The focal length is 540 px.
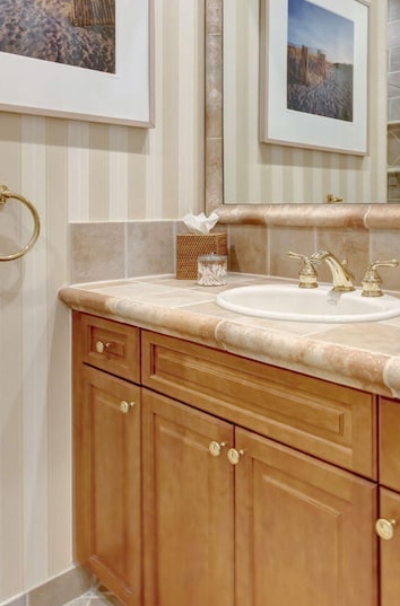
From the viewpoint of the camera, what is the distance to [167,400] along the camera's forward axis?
48.2 inches

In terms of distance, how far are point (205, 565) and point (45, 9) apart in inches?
54.6

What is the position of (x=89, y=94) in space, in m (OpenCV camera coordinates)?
(-0.31, -0.59, 1.49)

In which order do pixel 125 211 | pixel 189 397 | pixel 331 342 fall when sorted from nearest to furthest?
pixel 331 342
pixel 189 397
pixel 125 211

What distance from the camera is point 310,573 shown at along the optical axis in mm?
928

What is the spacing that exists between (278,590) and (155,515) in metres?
0.39

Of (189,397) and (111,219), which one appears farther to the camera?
(111,219)

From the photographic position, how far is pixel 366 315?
103 centimetres

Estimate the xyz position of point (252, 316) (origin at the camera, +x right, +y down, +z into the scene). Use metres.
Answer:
(0.11, 0.02, 1.07)

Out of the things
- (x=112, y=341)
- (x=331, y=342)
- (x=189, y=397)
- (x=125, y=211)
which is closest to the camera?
(x=331, y=342)

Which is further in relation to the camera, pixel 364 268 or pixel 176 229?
pixel 176 229

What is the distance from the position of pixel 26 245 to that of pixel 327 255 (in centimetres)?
77

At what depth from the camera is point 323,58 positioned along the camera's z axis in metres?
1.48

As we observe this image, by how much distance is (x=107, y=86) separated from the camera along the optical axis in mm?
1527

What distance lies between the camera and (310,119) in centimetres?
154

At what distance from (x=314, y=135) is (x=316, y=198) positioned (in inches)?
7.5

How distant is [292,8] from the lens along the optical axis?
60.6 inches

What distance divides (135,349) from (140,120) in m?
0.73

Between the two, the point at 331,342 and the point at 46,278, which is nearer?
the point at 331,342

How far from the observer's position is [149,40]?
1603 mm

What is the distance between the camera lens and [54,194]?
4.87ft

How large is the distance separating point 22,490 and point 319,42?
149cm

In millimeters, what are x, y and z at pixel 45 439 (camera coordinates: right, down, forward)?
(-416, 365, 1558)
